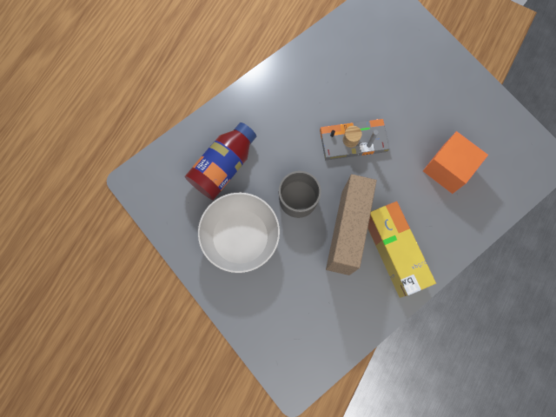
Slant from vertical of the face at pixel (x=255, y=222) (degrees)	89°
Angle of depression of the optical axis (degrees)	76°
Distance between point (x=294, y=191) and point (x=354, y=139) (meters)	0.11m
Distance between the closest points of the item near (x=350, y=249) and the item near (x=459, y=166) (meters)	0.09m
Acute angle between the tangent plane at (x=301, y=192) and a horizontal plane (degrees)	0°
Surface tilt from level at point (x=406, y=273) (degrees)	0°
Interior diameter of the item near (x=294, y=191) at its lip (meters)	0.05m
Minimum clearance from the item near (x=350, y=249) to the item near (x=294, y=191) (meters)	0.03m
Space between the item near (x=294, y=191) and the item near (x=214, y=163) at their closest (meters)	0.06m
